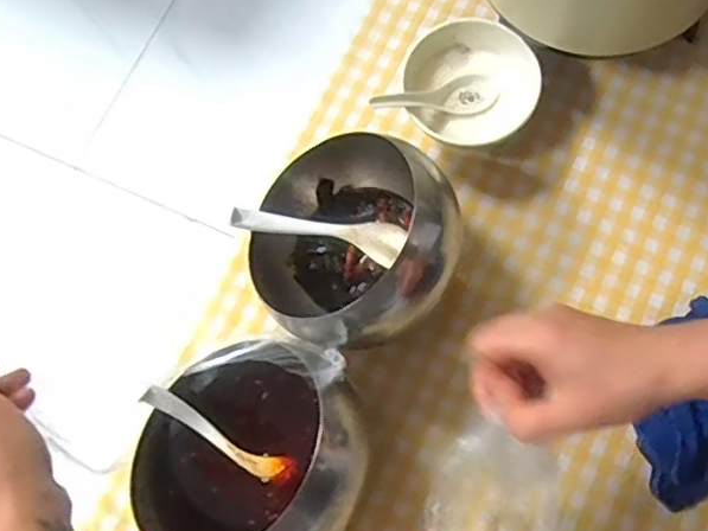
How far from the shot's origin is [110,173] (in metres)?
1.530

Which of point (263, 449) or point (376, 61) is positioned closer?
point (263, 449)

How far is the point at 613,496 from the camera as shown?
23.00 inches

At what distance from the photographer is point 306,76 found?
5.227 feet

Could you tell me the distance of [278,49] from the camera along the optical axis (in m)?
1.638

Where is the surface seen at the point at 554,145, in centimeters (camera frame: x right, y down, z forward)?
(18.8, -11.3, 64.7)

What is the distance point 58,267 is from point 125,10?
23.77 inches

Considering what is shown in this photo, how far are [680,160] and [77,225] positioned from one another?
1.273 metres

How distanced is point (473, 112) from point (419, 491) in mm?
335

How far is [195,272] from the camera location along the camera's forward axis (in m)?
1.499

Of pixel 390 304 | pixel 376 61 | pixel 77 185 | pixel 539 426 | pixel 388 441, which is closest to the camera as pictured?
pixel 539 426

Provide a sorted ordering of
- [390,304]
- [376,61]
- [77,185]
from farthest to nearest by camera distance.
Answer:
[77,185] > [376,61] > [390,304]

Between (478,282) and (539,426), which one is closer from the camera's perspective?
(539,426)

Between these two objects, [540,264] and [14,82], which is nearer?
[540,264]

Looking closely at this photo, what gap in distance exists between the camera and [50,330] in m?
1.581

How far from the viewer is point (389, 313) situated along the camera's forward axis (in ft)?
1.845

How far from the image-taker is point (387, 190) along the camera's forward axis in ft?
2.138

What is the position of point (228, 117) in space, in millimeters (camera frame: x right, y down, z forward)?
(-263, -318, 1565)

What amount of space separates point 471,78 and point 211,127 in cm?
100.0

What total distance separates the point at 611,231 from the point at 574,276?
0.054m

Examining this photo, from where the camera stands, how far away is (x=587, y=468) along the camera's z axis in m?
0.592

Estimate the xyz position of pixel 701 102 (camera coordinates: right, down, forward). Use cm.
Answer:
(33.3, -15.6, 64.0)

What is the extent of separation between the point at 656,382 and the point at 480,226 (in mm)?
284
